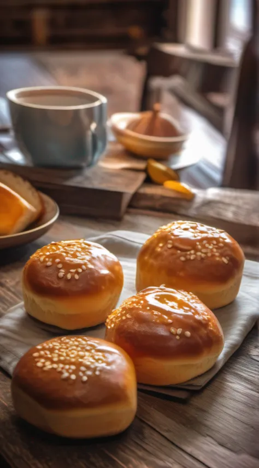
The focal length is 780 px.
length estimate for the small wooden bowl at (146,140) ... 8 cm
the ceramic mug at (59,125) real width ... 10 cm
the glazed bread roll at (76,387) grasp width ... 8 cm
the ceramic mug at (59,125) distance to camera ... 76 cm
